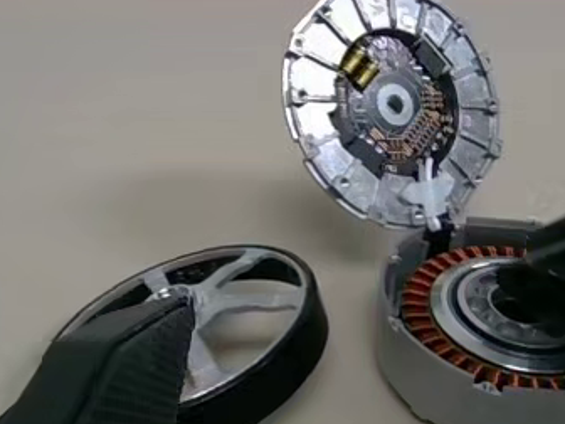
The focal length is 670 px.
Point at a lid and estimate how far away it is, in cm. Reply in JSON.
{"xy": [389, 93], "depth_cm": 24.1}
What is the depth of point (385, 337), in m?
0.204
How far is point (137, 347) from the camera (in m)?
0.079
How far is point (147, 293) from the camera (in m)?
0.222
